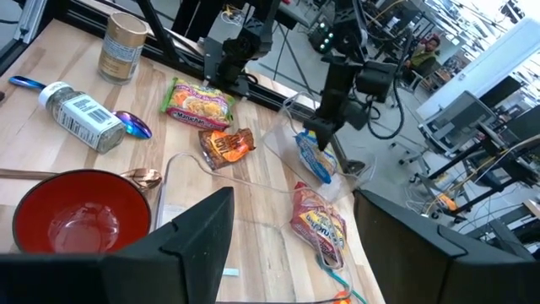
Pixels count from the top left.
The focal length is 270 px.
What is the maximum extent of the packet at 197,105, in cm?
13.3 cm
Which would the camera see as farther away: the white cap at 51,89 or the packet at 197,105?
The packet
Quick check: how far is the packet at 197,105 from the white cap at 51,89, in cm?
23.1 cm
